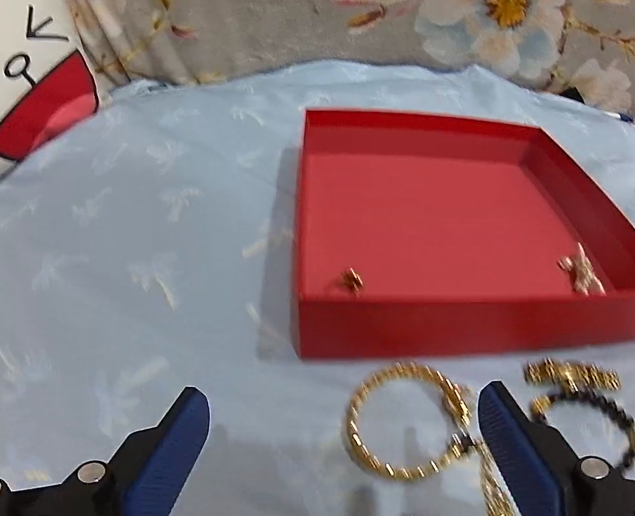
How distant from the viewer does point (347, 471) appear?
0.160 m

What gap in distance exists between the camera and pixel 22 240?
0.928ft

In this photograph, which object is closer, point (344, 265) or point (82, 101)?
point (344, 265)

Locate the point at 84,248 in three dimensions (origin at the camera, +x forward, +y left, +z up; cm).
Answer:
(27.6, 18.1, 0.9)

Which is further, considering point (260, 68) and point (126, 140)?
point (260, 68)

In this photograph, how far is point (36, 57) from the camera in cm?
36.6

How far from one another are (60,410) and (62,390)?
0.013 m

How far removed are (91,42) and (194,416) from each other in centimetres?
64.3

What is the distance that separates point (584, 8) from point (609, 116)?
169 mm

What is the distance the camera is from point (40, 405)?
0.174 meters

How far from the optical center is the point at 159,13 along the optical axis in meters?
0.467

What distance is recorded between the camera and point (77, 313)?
0.742ft

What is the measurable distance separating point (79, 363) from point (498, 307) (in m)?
0.229

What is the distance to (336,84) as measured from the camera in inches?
19.88

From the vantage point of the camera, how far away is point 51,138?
1.360ft

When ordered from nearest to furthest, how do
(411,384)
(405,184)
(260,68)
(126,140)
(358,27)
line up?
(411,384)
(405,184)
(126,140)
(358,27)
(260,68)

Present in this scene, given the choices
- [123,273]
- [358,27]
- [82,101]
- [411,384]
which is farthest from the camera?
[358,27]

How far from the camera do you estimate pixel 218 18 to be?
0.479 meters

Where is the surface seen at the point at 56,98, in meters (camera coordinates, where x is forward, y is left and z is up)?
(0.405, 0.333, 0.205)

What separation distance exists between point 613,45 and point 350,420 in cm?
64.7

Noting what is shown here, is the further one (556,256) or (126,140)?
(126,140)

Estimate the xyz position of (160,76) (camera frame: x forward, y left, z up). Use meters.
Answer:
(0.545, 0.244, 0.282)

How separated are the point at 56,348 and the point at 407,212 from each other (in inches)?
10.63
